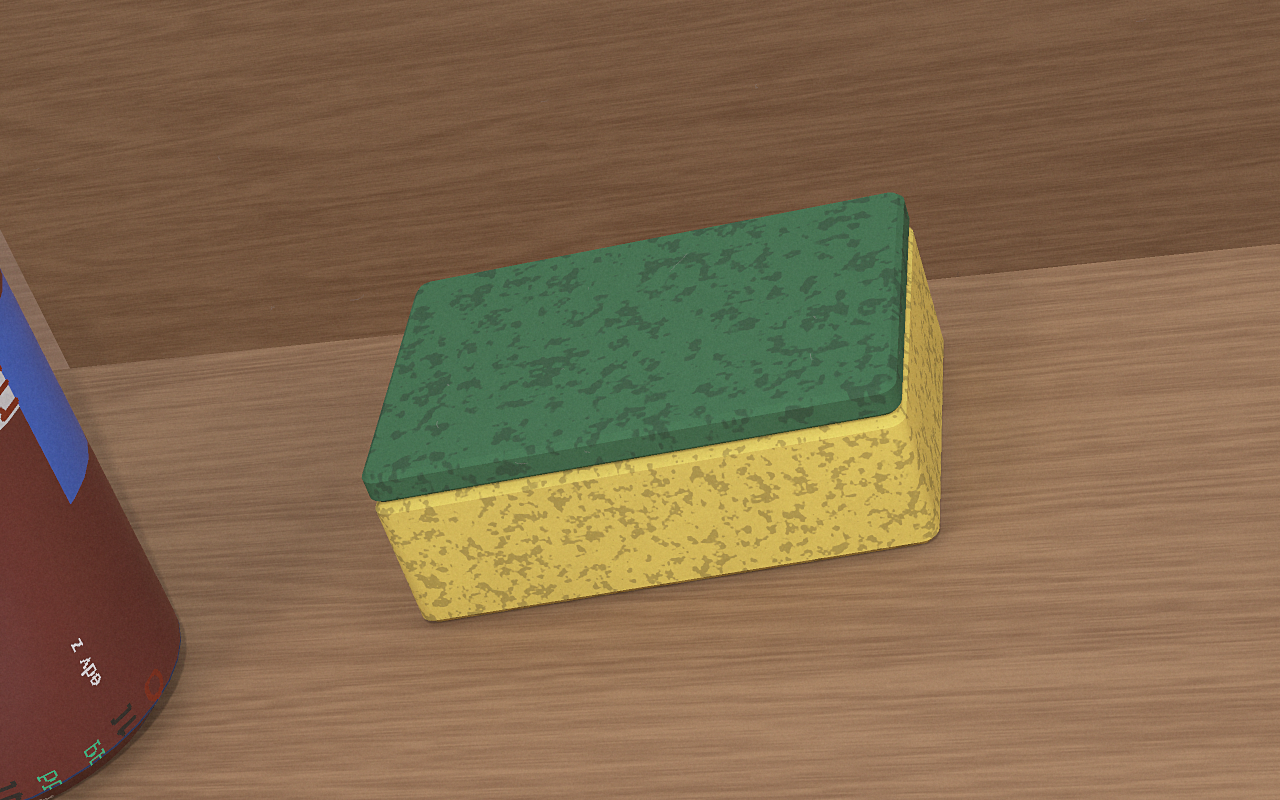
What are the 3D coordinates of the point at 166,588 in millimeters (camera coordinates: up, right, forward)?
(-36, -90, 517)

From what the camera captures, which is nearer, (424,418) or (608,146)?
(424,418)

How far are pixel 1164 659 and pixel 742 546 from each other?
0.255 ft

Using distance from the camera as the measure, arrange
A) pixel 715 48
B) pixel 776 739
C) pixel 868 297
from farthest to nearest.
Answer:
pixel 715 48 > pixel 868 297 > pixel 776 739

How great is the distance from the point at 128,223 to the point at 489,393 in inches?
18.20

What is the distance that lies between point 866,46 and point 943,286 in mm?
287

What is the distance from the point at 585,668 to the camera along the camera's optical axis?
0.461 meters

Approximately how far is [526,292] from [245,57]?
382mm

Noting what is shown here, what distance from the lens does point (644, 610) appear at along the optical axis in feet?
1.540

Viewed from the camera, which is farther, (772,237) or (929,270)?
(929,270)

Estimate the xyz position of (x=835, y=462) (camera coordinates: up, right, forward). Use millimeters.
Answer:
(-10, 32, 451)

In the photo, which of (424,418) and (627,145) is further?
(627,145)

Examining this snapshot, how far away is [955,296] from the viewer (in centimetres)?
51.9

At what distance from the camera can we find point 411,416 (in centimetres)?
47.5

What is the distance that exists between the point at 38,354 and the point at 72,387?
13.3 centimetres

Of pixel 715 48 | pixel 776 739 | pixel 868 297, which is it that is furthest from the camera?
pixel 715 48

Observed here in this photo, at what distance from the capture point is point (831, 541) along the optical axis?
46.1 centimetres

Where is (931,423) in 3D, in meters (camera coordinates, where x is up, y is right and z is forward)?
(-0.004, 0.051, 0.472)

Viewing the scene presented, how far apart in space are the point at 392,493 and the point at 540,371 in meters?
0.034

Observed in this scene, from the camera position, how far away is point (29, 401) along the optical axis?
44.9cm

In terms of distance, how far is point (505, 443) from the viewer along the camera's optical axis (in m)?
0.460

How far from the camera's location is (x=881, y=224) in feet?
1.578

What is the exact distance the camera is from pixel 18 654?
45.4cm
